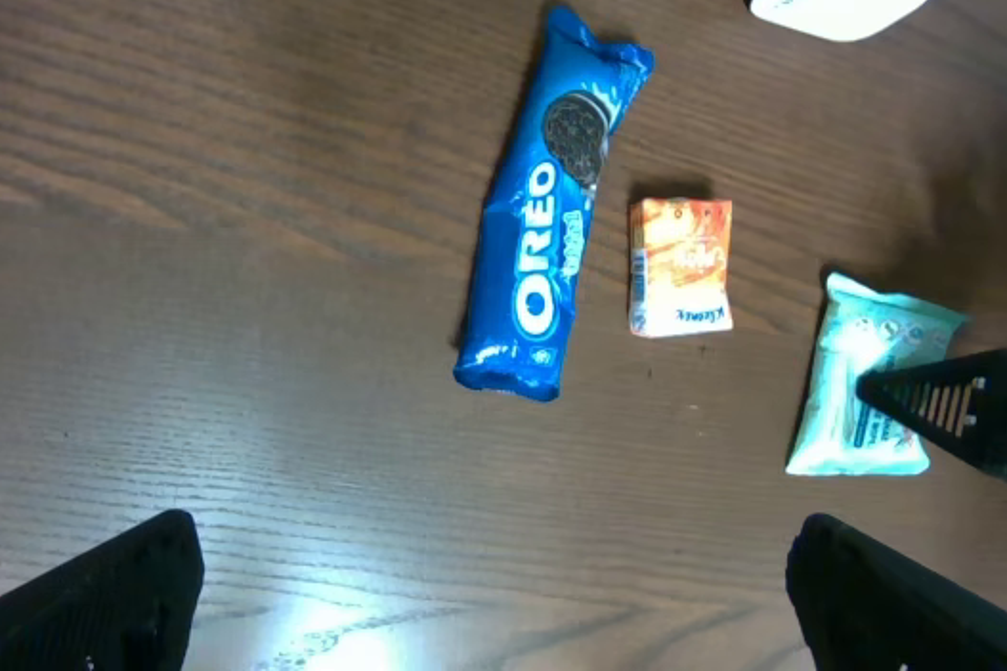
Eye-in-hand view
Tapping the orange packet near (x=681, y=228) on its left side as the camera sees it: will that move the orange packet near (x=681, y=228) away from the pale green packet near (x=883, y=329)? Answer in JSON. -> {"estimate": "no"}
If a box is put right beside the pale green packet near (x=883, y=329) on its left-hand side in the picture, is it horizontally closer to the barcode near (x=637, y=253) than the pale green packet near (x=883, y=329) is? Answer in JSON. -> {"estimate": "yes"}
If rows were numbered upward starting from the bottom edge, which of the orange packet near (x=681, y=228) or the pale green packet near (x=883, y=329) would be in a lower-numbered row? Answer in JSON. -> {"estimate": "the pale green packet"}
Could the gripper sweep through the whole left half of the photo and hit the orange packet near (x=681, y=228)? Answer in JSON. -> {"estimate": "no"}
